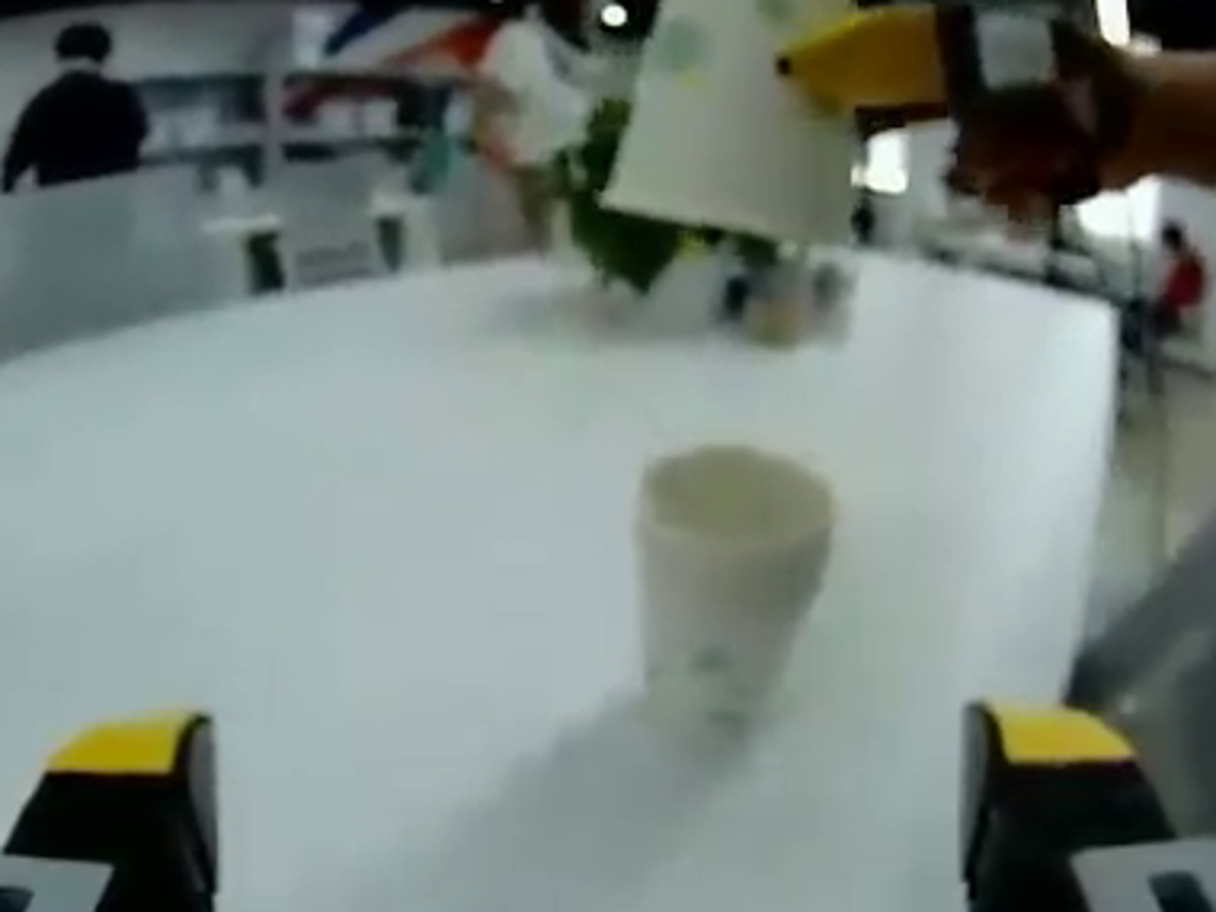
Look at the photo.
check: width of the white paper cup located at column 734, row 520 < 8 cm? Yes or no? yes
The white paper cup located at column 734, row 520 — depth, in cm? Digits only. 24.8
